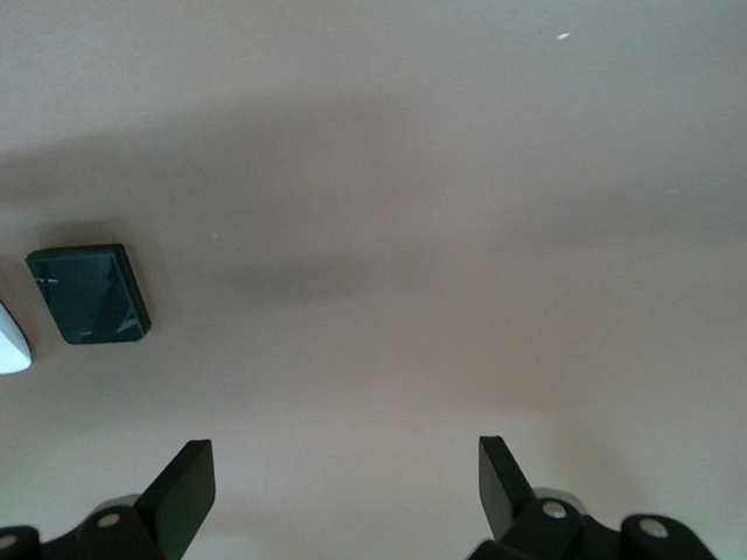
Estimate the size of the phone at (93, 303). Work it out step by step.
Actual size ≈ 8.4 cm
Edges: (72, 246), (107, 342)
Size in pixels = sqrt((107 - 72)^2 + (342 - 246)^2) = 102 px
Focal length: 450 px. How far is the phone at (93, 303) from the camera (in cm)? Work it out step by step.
Depth = focal length * actual size / size in pixels = 450 * 8.4 / 102 = 37.1 cm
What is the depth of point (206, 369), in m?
0.408
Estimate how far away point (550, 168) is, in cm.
31.6
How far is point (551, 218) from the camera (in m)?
0.332
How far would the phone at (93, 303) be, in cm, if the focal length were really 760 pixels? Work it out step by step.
Depth = focal length * actual size / size in pixels = 760 * 8.4 / 102 = 62.6 cm
